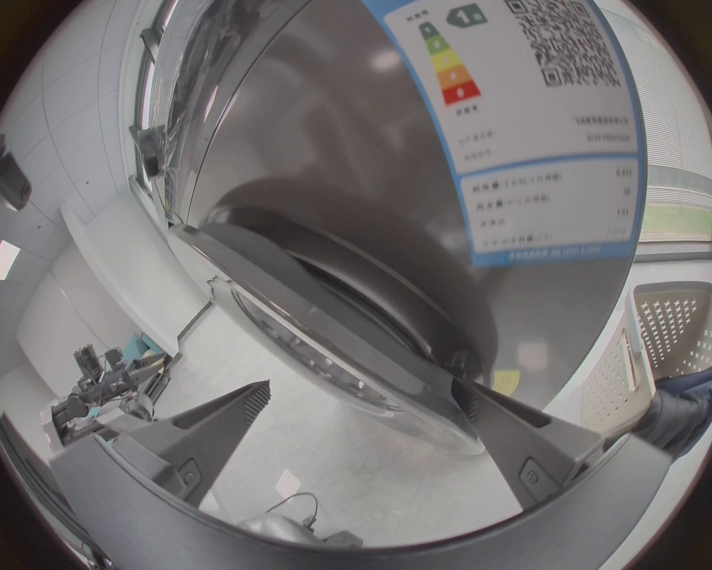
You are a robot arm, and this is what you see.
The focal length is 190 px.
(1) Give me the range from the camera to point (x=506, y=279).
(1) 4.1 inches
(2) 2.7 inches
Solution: 2
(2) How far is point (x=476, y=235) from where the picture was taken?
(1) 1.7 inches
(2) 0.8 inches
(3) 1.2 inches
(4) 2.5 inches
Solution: 4
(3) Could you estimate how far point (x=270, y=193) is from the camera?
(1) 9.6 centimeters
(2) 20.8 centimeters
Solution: 1
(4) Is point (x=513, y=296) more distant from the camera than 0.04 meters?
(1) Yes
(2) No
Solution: 1
